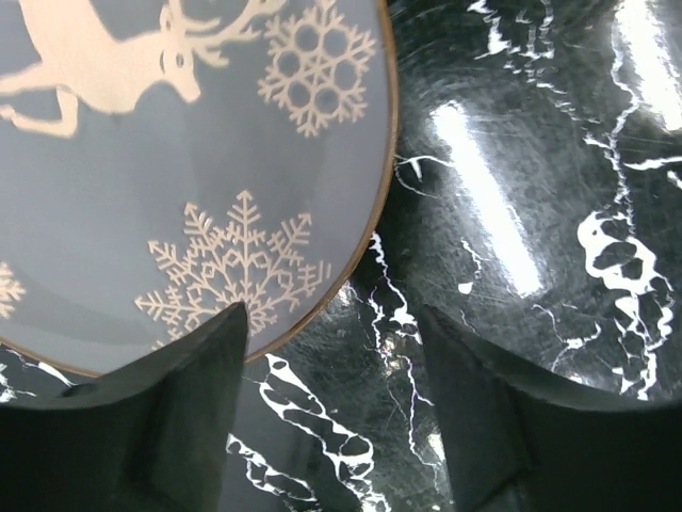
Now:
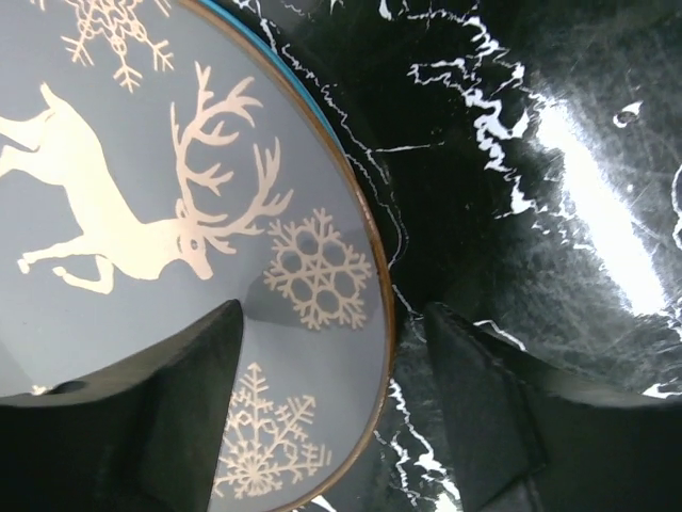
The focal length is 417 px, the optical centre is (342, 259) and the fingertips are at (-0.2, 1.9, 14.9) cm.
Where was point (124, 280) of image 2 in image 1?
[91, 115]
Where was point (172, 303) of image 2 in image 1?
[150, 139]
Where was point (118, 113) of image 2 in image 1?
out of view
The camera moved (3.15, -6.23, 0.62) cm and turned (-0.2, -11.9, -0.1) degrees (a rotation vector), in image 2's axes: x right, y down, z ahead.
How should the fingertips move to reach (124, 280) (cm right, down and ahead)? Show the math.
In image 1: (91, 115)
Lens distortion: small
With the camera's turn undone = (91, 115) rotated by (0.2, 11.9, 0.1) degrees = (197, 127)
Shift in y = 127 - 280 = -153 px
Pixels from centre = 127 - 259 = -132 px
Depth = (focal length * move down - pixels from centre * move ahead) / shift = (417 * (-6.23) - (-132) * 0.62) / (-153) = (-2597.91 - (-81.84)) / (-153) = -2516.07 / (-153) = 16.4 cm
Right of the camera = (x - centre x) * depth / focal length = (124 - 342) * 16.4 / 417 = -8.6 cm
Down from the camera = (y - centre y) * depth / focal length = (280 - 259) * 16.4 / 417 = 0.8 cm
From the fingertips = (right, down, depth) - fingertips = (-8.6, 0.8, 16.4) - (-0.2, 1.9, 14.9) = (-8.4, -1.1, 1.5) cm
Between the fingers? no
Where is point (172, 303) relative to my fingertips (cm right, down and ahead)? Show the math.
In image 1: (150, 139)
Lens distortion: small
With the camera's turn undone = (150, 139) rotated by (0.2, 11.9, 0.1) degrees = (247, 145)
Shift in y = 145 - 303 = -158 px
Pixels from centre = 145 - 259 = -114 px
Depth = (focal length * move down - pixels from centre * move ahead) / shift = (417 * (-6.23) - (-114) * 0.62) / (-158) = (-2597.91 - (-70.68)) / (-158) = -2527.23 / (-158) = 16.0 cm
Right of the camera = (x - centre x) * depth / focal length = (172 - 342) * 16.0 / 417 = -6.5 cm
Down from the camera = (y - centre y) * depth / focal length = (303 - 259) * 16.0 / 417 = 1.7 cm
From the fingertips = (right, down, depth) - fingertips = (-6.5, 1.7, 16.0) - (-0.2, 1.9, 14.9) = (-6.3, -0.2, 1.1) cm
Between the fingers? no
